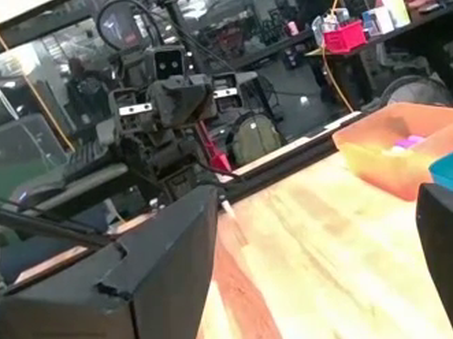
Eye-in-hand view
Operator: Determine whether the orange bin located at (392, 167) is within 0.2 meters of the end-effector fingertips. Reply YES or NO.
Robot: NO
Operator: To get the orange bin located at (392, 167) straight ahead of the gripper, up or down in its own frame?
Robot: down
